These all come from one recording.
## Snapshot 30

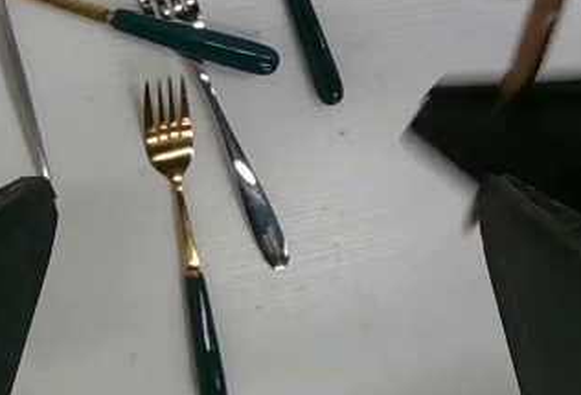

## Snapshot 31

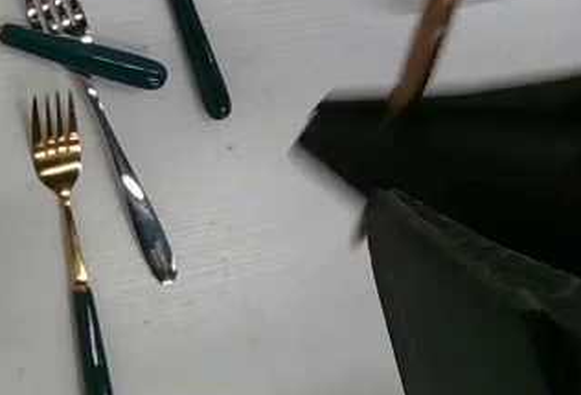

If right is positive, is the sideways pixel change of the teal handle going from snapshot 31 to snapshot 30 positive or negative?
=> positive
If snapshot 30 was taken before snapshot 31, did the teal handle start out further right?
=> yes
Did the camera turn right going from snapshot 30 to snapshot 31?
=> yes
